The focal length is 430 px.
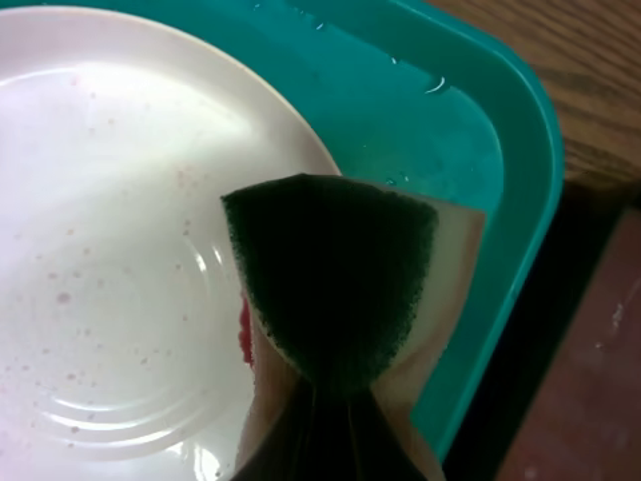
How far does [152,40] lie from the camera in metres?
0.141

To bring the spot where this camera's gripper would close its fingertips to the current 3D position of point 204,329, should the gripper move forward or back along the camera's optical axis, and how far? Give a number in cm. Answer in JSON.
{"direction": "forward", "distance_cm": 6.0}

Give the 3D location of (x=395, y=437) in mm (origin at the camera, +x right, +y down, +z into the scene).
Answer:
(11, 30, 65)

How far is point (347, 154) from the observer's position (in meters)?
0.157

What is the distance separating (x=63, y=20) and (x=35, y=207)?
0.203 ft

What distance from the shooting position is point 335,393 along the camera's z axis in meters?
0.081

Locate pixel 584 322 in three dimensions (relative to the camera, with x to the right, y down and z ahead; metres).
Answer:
(0.102, 0.032, 0.165)

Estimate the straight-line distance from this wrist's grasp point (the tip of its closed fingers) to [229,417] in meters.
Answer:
0.077

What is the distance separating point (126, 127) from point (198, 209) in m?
0.037

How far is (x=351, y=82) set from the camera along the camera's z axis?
0.156 m

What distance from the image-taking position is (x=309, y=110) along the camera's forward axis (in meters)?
0.156

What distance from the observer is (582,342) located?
0.165 metres

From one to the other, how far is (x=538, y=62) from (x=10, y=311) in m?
0.213

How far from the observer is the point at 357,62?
0.511ft

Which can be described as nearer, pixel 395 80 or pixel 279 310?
pixel 279 310

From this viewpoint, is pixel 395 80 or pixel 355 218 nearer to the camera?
pixel 355 218

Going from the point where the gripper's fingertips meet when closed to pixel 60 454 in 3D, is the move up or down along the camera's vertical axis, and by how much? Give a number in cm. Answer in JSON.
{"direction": "down", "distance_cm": 4.2}

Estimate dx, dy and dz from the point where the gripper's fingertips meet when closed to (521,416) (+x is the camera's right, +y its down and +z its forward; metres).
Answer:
(0.059, 0.018, 0.034)

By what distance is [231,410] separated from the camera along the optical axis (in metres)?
0.157

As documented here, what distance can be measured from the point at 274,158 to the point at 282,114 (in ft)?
0.052

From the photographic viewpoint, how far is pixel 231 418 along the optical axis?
158 millimetres

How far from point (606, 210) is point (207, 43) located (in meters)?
0.144

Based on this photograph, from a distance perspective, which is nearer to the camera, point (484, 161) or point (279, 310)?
point (279, 310)

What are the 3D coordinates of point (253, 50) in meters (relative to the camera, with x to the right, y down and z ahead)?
(-0.024, -0.068, 0.154)

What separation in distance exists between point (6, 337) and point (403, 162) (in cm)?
15.4
